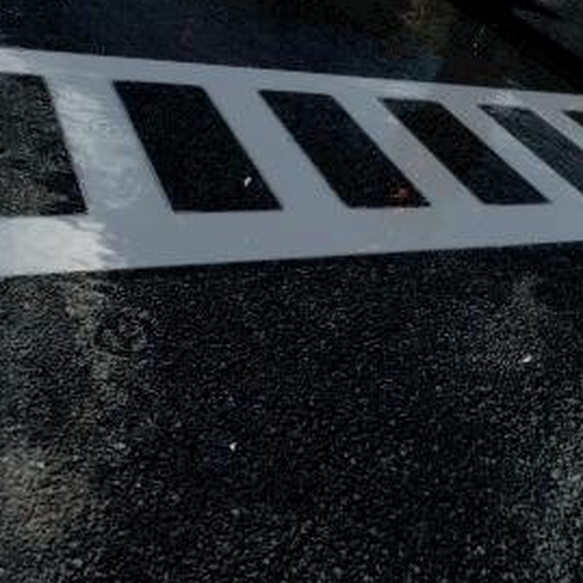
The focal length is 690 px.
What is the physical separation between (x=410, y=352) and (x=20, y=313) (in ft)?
7.32

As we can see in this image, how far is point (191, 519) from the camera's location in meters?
3.06

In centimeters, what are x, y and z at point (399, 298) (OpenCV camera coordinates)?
(70, 1, 463)

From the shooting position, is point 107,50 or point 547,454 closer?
point 547,454

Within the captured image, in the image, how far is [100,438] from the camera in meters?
3.19

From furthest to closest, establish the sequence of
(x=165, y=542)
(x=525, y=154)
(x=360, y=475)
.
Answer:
(x=525, y=154)
(x=360, y=475)
(x=165, y=542)

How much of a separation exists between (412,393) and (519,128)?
466cm

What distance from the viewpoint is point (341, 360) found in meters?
4.03

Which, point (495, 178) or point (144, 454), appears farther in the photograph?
point (495, 178)

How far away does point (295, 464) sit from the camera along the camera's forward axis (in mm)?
3420

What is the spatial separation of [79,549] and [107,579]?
16 centimetres

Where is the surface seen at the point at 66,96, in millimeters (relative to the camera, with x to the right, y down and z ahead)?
(-1797, -1563, 5279)

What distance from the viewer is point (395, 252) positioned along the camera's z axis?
198 inches

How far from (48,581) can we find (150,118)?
368 centimetres

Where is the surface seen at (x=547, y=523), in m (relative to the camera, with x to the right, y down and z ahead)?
(1.24, 1.10, 3.64)

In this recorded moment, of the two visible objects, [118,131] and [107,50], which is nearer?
[118,131]

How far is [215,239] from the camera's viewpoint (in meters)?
4.50

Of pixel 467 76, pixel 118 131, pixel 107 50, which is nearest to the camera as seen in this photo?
pixel 118 131

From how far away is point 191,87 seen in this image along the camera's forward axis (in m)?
6.03

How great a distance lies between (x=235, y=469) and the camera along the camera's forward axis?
3298 millimetres

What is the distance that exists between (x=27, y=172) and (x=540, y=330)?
3.59 m

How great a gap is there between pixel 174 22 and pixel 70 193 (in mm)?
3492

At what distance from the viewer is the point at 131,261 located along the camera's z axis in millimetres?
4104
